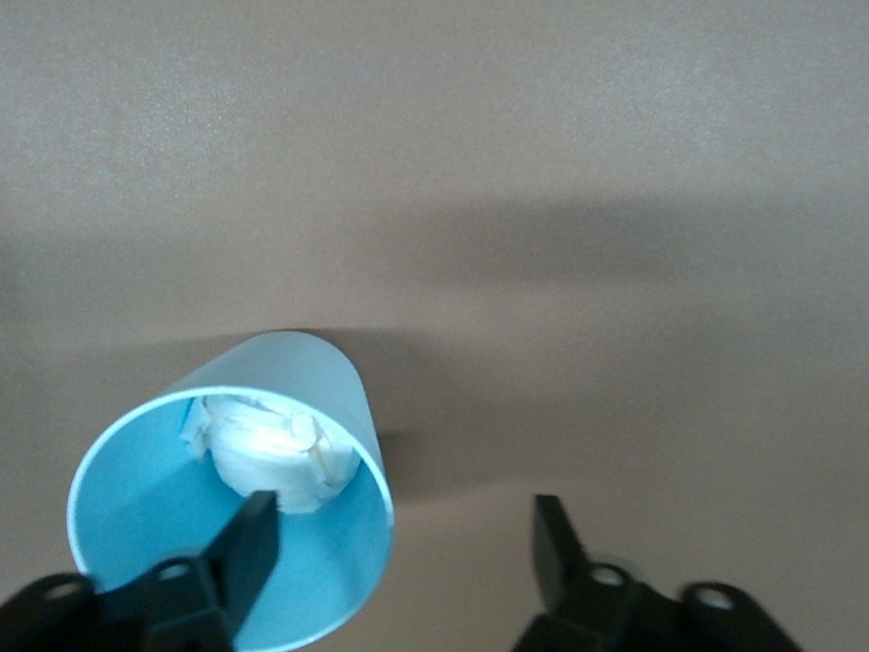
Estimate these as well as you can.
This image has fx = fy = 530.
Give me the in-plane correction for aiming the gripper at the pale blue cup. Round it. Answer in a sentence.
The lateral and vertical move bringing the gripper in line with the pale blue cup is 7 cm left and 1 cm up.

Tell me the distance between the camera and the pale blue cup. Round it. Answer in a sentence.
The image puts the pale blue cup at a depth of 15 cm.

